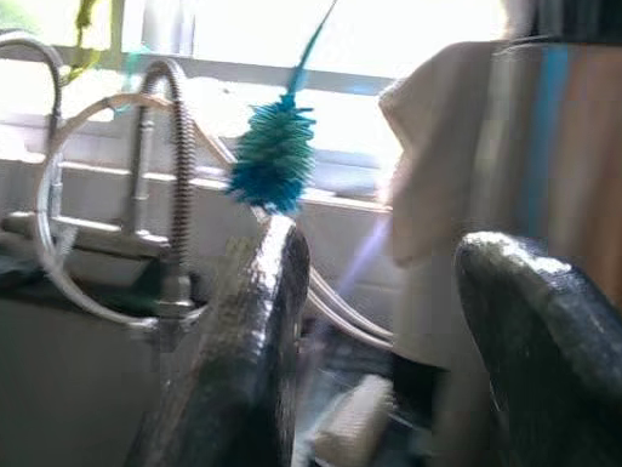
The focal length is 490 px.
The surface at (540, 362) — depth, in m? Digits only.
Answer: 0.07
Say which is nearer to the lens: the surface at (337, 449) or the surface at (262, 147).
Answer: surface at (337, 449)
Which is the more distant of the surface at (338, 95) and the surface at (440, 457)?
Answer: surface at (338, 95)
What's the length of the vector from the surface at (540, 362) to the surface at (337, 449), in m? Digits only.
Answer: 0.23
How far away from the viewer does the surface at (401, 337) sit, in m? Digits only.
Answer: 0.37
I'd like the distance from the camera to the surface at (175, 237). (in m) Digits only.
Answer: 0.35
